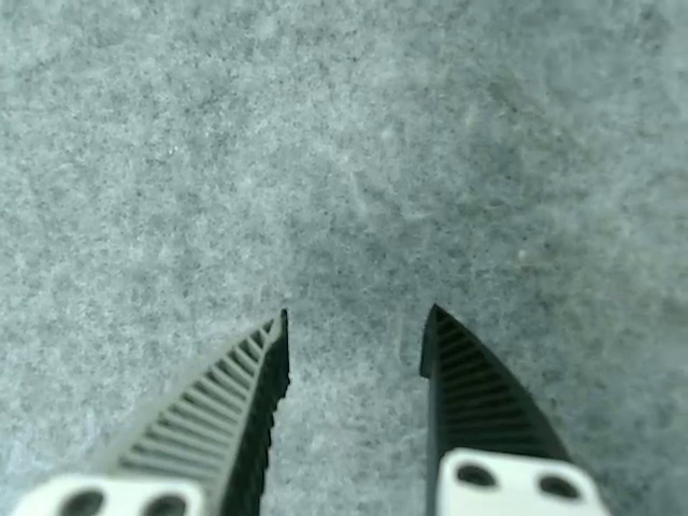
[request] Work out how far the surface at column 591, row 269 is from the camera's viewpoint. (in meters) Reply in plain English.
[reply] Maybe 0.13 metres.
[request] Give the 3D distance separating the surface at column 243, row 138 and the surface at column 275, row 463. (in meters) Reply in plain English.
[reply] About 0.09 metres, straight-line.
[request] Less than 0.29 metres between the lens and the surface at column 275, row 463? True or false?
[reply] true
[request] 0.3 metres — is the surface at column 243, row 138 closer than that to the camera? True or false?
[reply] true
[request] what is distance of the surface at column 47, row 377 to the camera
(in meters) Reply in plain English.
[reply] About 0.14 metres from the camera.
[request] So how far away from us is the surface at column 564, row 343 in this picture (meters)? Reply in plain English.
[reply] Somewhere near 0.13 metres.
[request] How far off is the surface at column 581, row 459 from whoever took this picture (meters)? Reply in plain English.
[reply] It's about 0.13 metres away.
